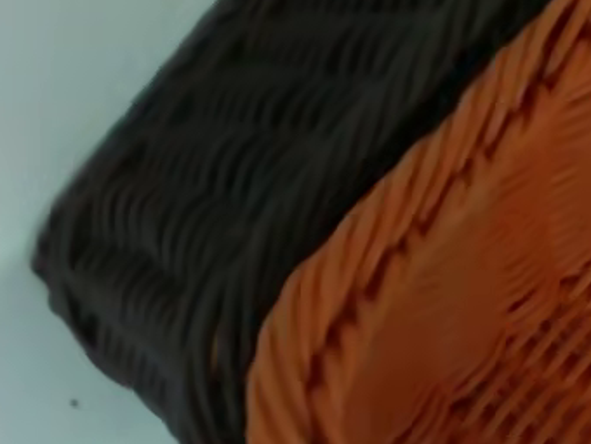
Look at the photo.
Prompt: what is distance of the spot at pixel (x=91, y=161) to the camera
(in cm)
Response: 27.4 cm

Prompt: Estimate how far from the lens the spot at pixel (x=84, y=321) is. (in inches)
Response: 10.2 in

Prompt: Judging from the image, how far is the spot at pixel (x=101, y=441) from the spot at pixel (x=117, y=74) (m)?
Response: 0.104 m

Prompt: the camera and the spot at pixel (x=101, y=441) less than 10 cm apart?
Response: no

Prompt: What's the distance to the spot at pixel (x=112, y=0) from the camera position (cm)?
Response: 27.4 cm

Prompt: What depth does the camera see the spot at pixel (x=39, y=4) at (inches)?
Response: 10.3 in

